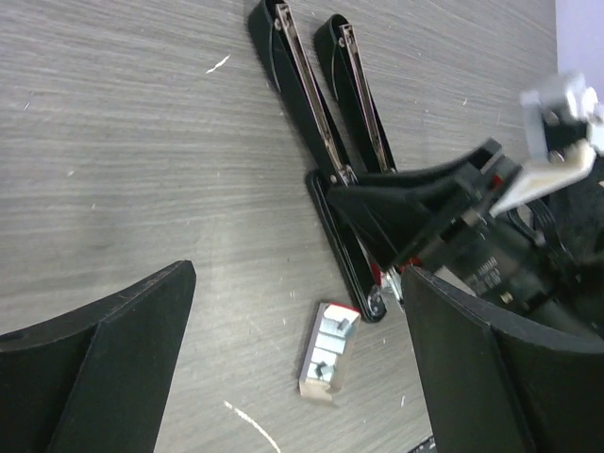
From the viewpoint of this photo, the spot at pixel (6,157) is 7.6 in away.
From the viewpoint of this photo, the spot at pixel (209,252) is 10.3 in away.
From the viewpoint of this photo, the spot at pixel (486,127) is 20.0 in away.
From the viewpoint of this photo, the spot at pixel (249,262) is 11.1 in away.
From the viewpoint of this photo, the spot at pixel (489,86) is 20.3 in away.
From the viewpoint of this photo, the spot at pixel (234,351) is 10.7 in away.
